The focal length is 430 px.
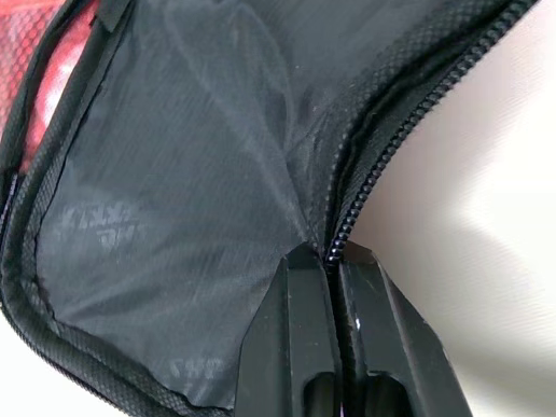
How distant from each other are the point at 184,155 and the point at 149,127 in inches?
0.72

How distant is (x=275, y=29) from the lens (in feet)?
0.409

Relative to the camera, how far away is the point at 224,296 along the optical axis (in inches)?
4.44

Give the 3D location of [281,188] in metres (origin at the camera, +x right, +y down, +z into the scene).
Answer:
(0.001, -0.005, 0.112)

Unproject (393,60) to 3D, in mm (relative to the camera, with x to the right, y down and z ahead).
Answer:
(21, -26, 76)

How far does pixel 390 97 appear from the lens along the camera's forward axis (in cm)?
7.7

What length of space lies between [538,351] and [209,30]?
12.9 cm

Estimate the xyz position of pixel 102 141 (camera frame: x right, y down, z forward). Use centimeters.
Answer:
(-5.8, -2.2, 14.2)

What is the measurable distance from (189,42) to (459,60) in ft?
0.306

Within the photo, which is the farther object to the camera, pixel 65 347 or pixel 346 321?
pixel 65 347

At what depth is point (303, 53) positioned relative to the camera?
0.119 metres

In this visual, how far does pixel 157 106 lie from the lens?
13.6 cm

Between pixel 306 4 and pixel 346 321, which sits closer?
pixel 346 321

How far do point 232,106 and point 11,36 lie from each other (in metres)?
0.124

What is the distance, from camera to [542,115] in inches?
4.31

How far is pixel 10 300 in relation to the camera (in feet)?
0.458

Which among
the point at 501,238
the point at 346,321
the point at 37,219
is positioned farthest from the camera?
the point at 37,219

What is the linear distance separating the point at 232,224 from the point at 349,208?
0.148ft

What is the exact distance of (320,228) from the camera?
8.5 centimetres

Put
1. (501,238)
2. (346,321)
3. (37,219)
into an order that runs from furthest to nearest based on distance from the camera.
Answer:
(37,219), (501,238), (346,321)

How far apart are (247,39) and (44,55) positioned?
8.1cm

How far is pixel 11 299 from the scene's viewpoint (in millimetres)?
140
